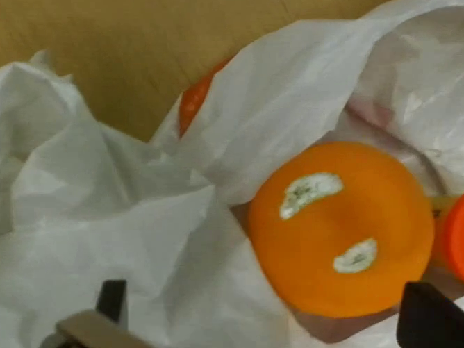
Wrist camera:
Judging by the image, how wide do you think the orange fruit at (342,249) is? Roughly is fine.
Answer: 7 cm
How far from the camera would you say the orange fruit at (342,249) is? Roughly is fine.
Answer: 20 cm
